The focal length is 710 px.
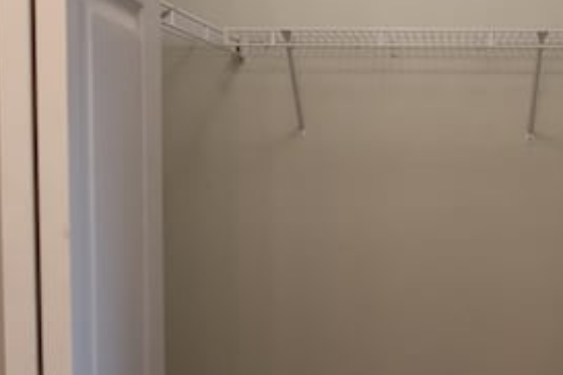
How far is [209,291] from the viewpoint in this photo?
232 centimetres

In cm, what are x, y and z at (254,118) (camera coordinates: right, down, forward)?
(-8, -22, 226)

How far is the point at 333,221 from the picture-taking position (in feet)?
7.30

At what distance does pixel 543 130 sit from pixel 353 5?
0.70 metres

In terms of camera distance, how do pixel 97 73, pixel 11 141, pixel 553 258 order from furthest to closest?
pixel 553 258
pixel 97 73
pixel 11 141

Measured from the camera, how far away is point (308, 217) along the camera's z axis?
224 cm

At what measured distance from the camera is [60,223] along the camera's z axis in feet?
2.96

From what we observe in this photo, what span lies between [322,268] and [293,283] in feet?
0.34

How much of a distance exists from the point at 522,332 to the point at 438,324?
0.26 meters

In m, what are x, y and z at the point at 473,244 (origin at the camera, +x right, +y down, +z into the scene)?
(0.60, 0.18, 2.14)

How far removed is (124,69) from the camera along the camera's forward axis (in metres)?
1.20

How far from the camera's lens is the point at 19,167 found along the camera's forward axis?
2.93ft

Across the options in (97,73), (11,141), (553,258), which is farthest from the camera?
(553,258)

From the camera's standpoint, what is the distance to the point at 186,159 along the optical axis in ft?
7.56

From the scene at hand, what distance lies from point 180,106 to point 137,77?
1.04 metres

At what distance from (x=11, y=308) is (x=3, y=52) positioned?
0.31 metres

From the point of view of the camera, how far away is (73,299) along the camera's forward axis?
0.92 m

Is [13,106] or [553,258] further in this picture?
[553,258]

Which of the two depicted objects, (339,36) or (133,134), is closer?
(133,134)

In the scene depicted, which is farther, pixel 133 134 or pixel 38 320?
pixel 133 134

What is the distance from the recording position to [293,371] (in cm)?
228

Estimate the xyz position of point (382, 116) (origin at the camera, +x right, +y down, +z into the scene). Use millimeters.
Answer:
(319, -220, 2179)

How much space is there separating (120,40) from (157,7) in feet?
0.78
